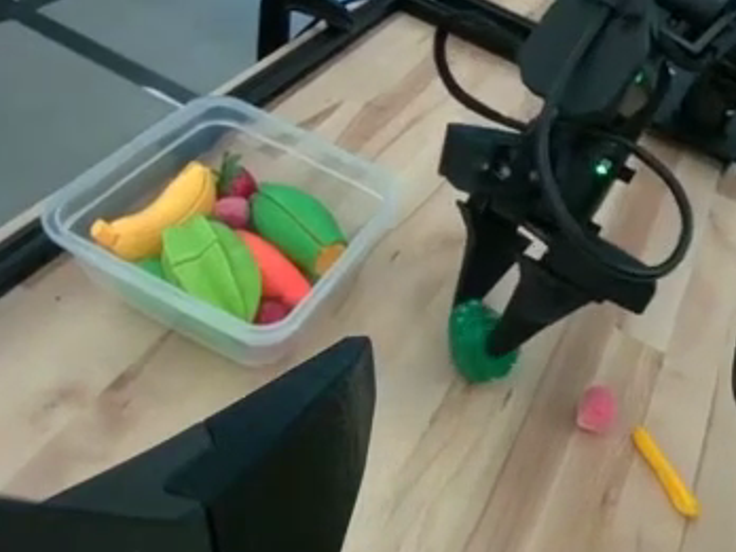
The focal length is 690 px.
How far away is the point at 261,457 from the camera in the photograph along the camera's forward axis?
7.1 cm

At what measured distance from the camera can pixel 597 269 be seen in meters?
0.358

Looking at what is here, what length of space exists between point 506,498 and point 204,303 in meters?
0.214

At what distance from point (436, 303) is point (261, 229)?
0.448 feet

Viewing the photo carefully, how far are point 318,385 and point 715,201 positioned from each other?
66.5 cm

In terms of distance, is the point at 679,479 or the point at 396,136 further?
the point at 396,136

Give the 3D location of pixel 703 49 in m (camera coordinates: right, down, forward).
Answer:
(0.191, -0.130, 0.361)

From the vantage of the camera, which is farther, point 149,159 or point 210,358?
point 149,159

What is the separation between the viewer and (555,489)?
427 millimetres

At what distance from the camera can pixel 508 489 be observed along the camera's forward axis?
1.393ft

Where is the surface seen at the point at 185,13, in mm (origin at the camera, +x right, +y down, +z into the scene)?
(-564, -827, 2243)

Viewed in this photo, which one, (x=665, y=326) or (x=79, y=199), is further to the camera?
(x=665, y=326)

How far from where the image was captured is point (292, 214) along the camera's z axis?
1.599ft

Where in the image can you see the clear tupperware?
[218,227]

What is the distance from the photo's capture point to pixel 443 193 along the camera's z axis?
592mm

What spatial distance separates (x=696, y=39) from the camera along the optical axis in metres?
0.367

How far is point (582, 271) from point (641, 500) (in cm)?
17.4

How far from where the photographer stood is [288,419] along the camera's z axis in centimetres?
7.8
